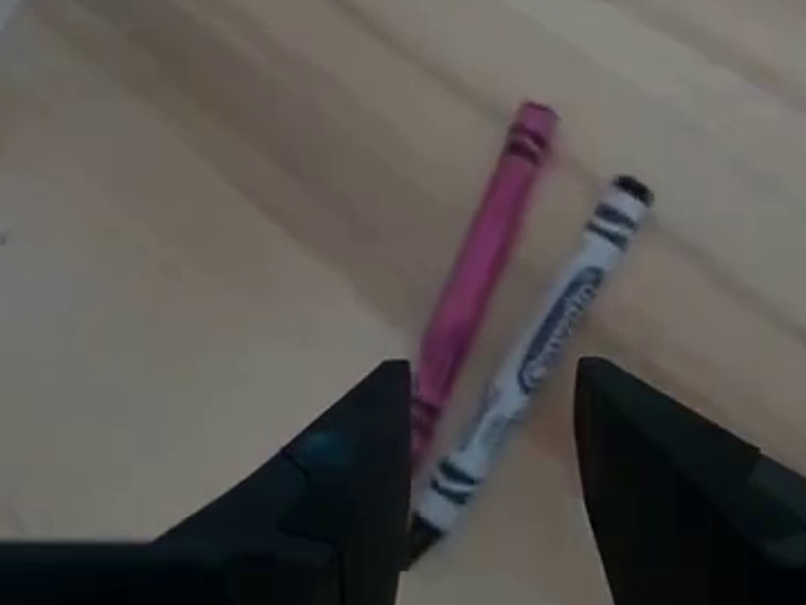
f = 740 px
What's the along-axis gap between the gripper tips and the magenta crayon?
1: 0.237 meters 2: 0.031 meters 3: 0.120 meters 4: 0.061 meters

4

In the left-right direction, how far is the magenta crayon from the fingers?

right 0.006 meters

